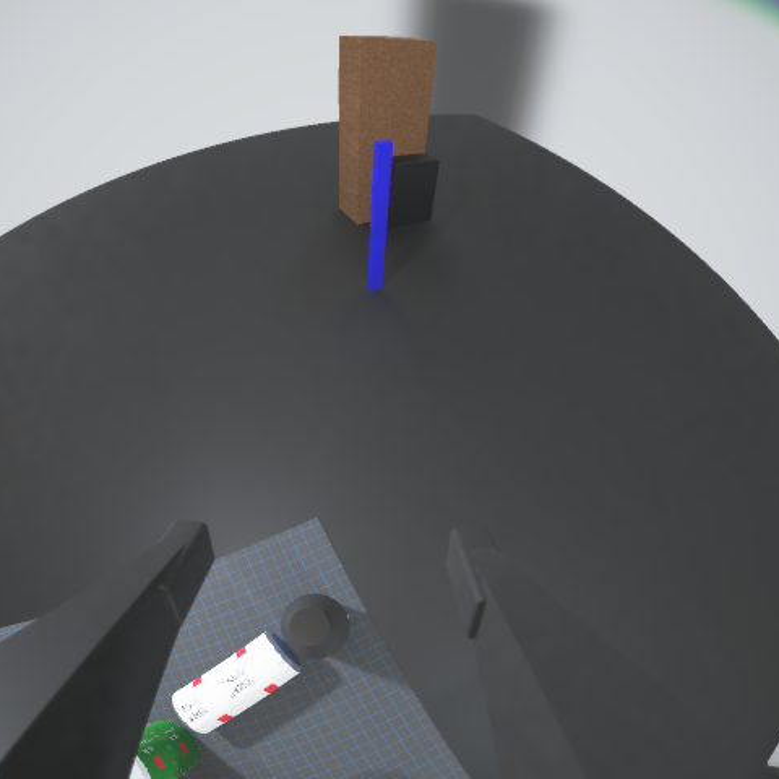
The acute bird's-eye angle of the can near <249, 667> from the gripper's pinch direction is 42°.
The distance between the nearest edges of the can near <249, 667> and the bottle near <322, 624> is 14 millimeters.
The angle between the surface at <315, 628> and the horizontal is 0°.
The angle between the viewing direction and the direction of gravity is 35°.
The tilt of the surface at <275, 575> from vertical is 90°.
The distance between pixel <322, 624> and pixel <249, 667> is 117 millimeters.
